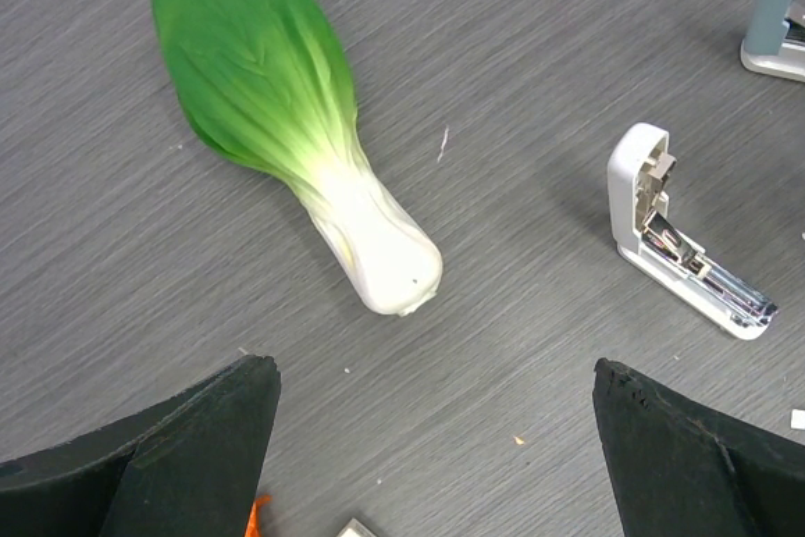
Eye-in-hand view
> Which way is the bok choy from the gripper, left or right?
left
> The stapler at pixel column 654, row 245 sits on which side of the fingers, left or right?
right
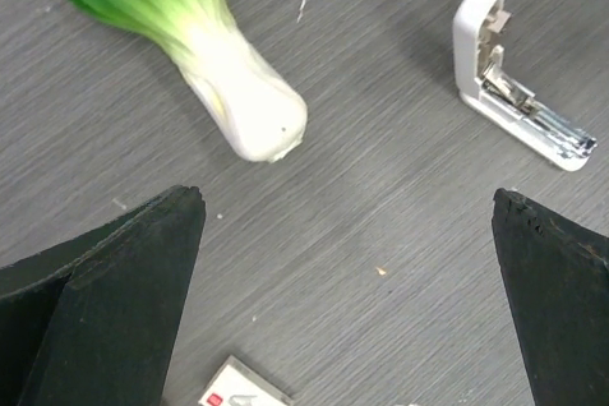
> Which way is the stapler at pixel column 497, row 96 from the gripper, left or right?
right
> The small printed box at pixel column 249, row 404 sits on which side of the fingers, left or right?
left
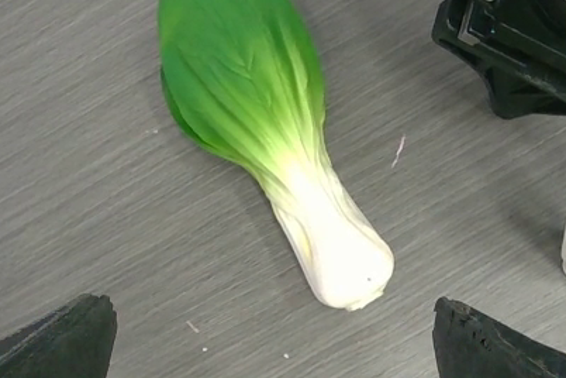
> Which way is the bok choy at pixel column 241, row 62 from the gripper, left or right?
left
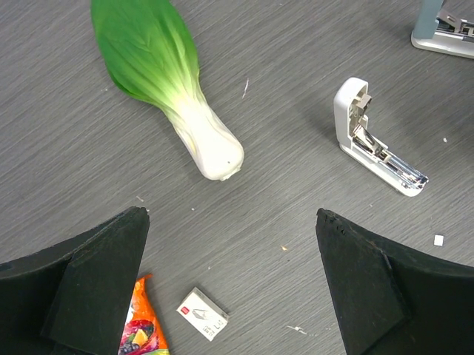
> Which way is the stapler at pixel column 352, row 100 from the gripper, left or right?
right
